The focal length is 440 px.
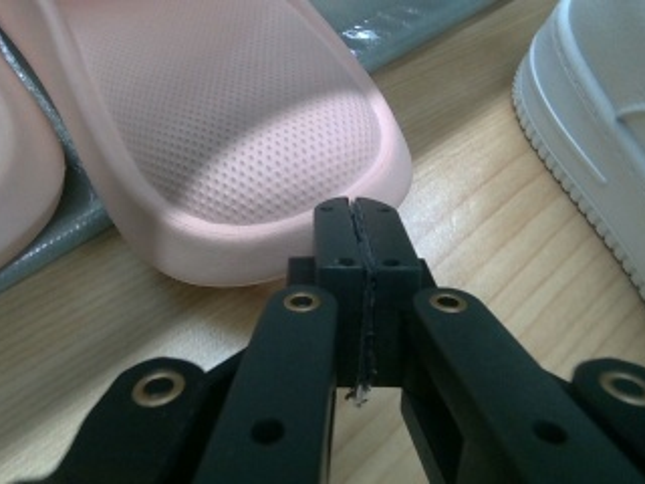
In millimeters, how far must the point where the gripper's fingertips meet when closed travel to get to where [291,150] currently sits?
23

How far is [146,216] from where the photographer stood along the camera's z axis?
111mm

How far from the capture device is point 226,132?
121 millimetres

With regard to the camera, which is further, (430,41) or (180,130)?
(430,41)

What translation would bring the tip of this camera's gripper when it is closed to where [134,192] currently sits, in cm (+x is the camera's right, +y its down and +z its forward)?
(-5.2, -0.8, 0.3)

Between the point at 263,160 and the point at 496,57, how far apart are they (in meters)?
0.144

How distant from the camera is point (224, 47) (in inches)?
5.49

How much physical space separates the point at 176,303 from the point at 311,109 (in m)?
0.071

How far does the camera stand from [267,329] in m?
0.068

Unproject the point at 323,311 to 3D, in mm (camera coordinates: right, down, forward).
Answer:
(0, 11, 72)

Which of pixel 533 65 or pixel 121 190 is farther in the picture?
pixel 533 65

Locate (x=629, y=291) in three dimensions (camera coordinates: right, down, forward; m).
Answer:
(0.104, 0.017, 0.147)

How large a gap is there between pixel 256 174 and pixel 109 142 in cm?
4.0

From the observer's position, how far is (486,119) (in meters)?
0.181

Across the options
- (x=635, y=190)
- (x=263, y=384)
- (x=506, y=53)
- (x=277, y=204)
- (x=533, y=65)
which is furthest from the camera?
(x=506, y=53)

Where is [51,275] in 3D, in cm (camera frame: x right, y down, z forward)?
(-8.5, 1.0, 13.6)

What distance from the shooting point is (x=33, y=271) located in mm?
133

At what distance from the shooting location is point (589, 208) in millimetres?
155

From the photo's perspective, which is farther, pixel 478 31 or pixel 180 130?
pixel 478 31

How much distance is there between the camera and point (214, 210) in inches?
4.41

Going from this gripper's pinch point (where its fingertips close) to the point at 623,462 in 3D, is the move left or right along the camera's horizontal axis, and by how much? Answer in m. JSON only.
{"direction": "right", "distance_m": 0.026}

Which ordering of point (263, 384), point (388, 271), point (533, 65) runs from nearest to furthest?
point (263, 384)
point (388, 271)
point (533, 65)

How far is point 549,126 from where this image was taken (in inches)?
6.36

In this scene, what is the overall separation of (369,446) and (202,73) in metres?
0.119

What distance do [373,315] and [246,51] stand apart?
10.1 cm

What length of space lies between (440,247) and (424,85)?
3.09 inches

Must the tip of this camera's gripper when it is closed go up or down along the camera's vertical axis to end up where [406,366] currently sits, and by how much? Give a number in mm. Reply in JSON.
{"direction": "down", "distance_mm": 27}
